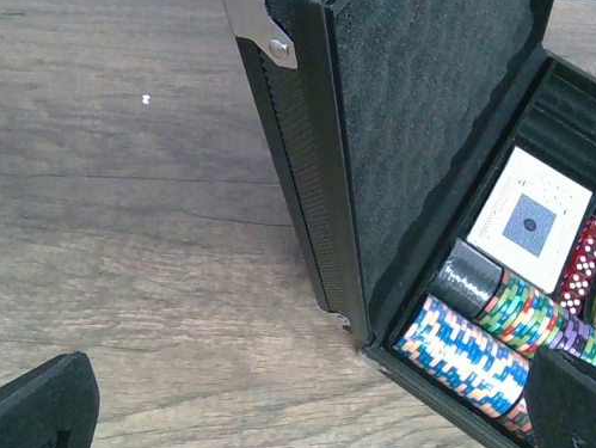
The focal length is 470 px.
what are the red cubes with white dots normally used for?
they're dice, rolled to get random numbers in games.

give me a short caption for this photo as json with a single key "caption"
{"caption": "an open black case of gaming supplies on a wood-grain surface"}

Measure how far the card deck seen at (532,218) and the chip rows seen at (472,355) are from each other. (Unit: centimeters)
11.7 cm

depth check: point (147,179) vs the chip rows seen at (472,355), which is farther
point (147,179)

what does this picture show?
an open black case with poker chips, playing cards and dice inside sits on a wood-grain surface, with dark gripper tips at the bottom corners.

